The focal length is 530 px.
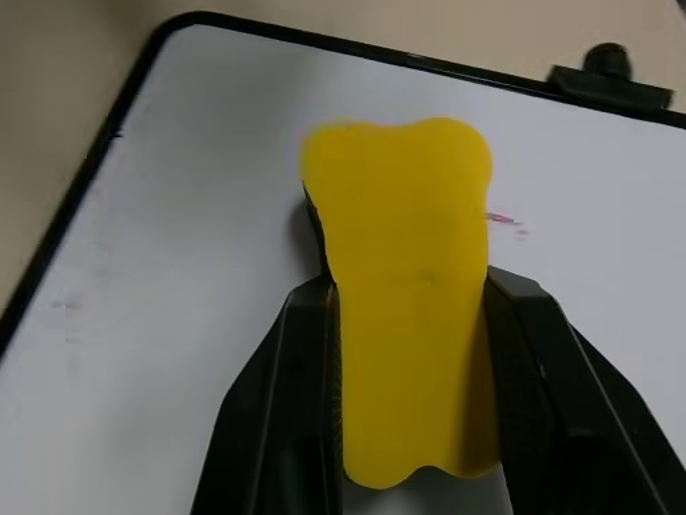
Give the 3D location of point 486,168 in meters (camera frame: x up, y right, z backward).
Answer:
(0.017, 0.028, -0.100)

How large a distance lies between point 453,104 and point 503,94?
1.4 centimetres

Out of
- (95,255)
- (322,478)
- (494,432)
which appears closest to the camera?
(322,478)

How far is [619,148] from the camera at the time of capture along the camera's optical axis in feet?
0.42

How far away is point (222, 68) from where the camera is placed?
0.13m

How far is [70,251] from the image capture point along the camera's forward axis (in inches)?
4.38

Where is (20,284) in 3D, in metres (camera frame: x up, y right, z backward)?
(-0.006, -0.066, -0.109)

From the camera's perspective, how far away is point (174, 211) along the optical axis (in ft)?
0.38

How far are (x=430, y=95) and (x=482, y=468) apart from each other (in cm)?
8.8

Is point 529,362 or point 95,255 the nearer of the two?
point 529,362

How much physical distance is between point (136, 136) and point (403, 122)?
0.207ft

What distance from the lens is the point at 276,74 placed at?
0.13m

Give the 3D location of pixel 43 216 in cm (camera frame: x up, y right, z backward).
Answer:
(0.9, -6.5, -11.6)

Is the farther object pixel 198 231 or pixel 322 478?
pixel 198 231

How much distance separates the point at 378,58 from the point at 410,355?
0.08m

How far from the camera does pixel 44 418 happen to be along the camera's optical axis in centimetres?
10.1

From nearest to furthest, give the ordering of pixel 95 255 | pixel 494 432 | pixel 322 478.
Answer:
pixel 322 478 → pixel 494 432 → pixel 95 255

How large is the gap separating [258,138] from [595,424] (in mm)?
93

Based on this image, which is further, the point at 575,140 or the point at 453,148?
the point at 575,140

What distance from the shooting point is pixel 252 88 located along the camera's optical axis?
0.13 metres

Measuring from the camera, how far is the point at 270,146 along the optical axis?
0.12 meters

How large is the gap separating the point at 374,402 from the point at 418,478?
0.091 ft

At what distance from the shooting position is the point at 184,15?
135 mm
